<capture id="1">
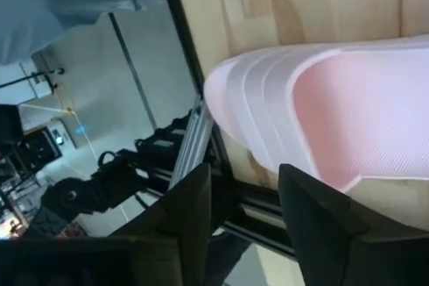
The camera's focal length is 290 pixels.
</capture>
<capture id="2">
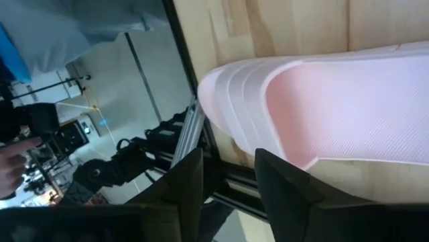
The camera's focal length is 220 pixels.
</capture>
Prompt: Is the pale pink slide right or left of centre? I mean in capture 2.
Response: Right.

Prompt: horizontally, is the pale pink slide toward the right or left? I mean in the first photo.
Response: Right.

